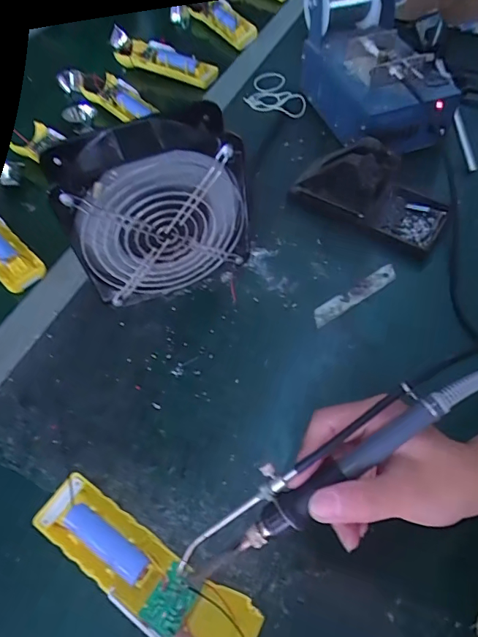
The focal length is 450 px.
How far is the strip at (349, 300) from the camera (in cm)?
42.1
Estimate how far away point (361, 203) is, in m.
0.417
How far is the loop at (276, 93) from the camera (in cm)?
60.4
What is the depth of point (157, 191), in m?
0.360
